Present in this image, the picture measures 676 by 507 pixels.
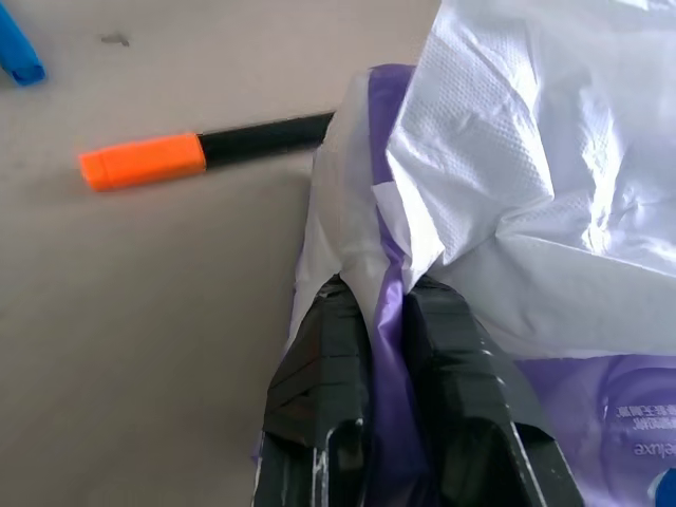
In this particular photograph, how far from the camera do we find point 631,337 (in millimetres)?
81

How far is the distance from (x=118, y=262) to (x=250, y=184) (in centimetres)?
4.4

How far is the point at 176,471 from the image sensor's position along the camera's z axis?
10.0 centimetres

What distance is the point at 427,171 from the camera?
0.280 feet

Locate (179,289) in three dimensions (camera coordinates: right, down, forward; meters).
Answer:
(-0.042, 0.010, 0.114)

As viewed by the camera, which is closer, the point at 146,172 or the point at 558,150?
the point at 558,150

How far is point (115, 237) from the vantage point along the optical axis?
11.3 centimetres

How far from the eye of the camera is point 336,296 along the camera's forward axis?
3.12 inches

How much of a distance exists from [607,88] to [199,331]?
4.64 inches

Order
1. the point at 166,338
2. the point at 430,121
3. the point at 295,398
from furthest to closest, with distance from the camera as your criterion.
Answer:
the point at 166,338
the point at 430,121
the point at 295,398

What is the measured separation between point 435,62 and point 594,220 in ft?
0.174

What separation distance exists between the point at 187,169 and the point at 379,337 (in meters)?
0.083

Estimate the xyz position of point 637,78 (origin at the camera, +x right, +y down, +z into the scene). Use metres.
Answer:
(0.071, -0.041, 0.095)

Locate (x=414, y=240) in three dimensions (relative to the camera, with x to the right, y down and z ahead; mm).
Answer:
(15, -2, 77)

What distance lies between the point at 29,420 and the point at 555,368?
0.118 metres

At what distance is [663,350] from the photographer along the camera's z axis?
7.9 cm

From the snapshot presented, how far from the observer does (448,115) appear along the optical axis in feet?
0.277

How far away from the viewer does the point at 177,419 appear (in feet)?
0.340

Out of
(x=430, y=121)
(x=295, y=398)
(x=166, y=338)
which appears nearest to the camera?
(x=295, y=398)

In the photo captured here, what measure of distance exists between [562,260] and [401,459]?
5.4cm

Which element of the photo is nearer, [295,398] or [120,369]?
[295,398]

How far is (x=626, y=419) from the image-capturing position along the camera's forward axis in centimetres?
7.8

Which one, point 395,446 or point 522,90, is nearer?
point 395,446
